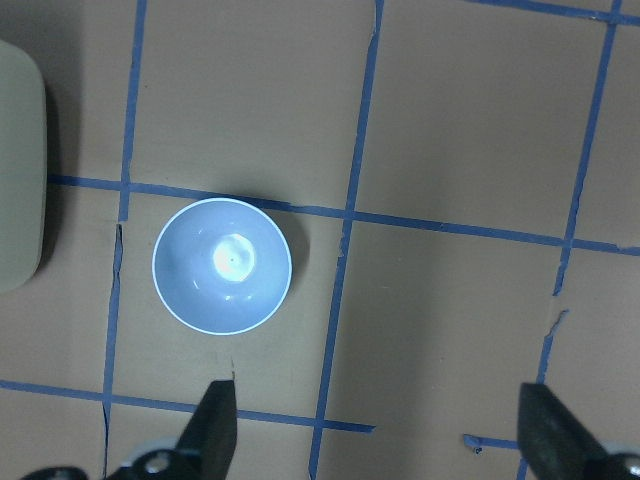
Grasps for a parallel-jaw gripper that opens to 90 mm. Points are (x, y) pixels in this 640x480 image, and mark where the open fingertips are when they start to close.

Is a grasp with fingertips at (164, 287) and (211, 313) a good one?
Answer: No

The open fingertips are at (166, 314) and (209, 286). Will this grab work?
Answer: Yes

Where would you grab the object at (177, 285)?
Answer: [[149, 271], [230, 275]]

